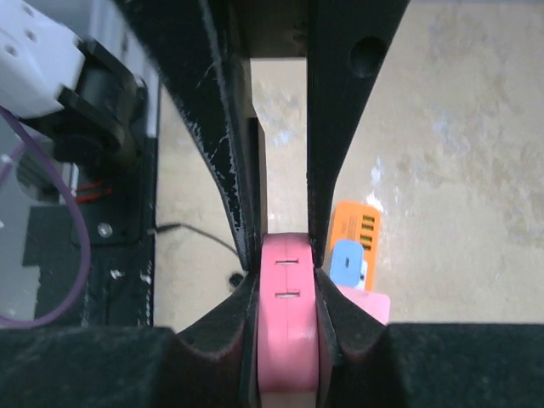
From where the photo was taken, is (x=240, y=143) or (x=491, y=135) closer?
(x=240, y=143)

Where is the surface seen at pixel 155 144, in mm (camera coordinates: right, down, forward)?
(-137, -71, 444)

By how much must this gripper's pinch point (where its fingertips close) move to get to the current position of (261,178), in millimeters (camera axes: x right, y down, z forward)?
(-10, -37, -16)

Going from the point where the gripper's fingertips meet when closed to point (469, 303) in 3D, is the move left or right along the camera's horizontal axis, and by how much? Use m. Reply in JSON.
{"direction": "right", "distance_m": 0.210}

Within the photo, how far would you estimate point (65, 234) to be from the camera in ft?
1.30

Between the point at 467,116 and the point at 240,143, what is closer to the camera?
the point at 240,143

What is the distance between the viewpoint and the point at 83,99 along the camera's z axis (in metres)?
0.29

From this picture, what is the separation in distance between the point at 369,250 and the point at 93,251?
0.945 feet

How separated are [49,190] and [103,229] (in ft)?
0.25

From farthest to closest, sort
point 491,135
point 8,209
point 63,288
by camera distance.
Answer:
point 491,135 → point 8,209 → point 63,288

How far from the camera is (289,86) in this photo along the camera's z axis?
1.589ft

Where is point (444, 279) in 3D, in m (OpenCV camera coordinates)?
(0.192, 0.084, 0.399)

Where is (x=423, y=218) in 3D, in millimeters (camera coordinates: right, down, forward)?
(179, 16, 424)

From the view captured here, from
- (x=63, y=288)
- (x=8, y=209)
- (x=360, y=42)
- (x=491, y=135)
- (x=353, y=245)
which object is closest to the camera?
(x=360, y=42)

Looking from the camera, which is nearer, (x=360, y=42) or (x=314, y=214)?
(x=360, y=42)

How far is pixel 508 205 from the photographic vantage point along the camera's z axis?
0.43 metres

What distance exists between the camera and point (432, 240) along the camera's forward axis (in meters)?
0.41

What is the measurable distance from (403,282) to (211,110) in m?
0.36

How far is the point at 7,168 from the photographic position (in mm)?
419

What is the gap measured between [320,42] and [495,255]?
42.4 cm

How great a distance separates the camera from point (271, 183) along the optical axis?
0.43m

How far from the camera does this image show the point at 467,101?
0.49m

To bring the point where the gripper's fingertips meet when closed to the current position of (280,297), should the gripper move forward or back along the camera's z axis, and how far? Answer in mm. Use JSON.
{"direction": "back", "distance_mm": 37}

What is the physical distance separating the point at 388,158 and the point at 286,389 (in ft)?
1.29

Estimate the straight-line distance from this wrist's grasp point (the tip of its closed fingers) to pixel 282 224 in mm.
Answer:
269

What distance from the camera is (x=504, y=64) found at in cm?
51.2

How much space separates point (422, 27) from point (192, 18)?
21.97 inches
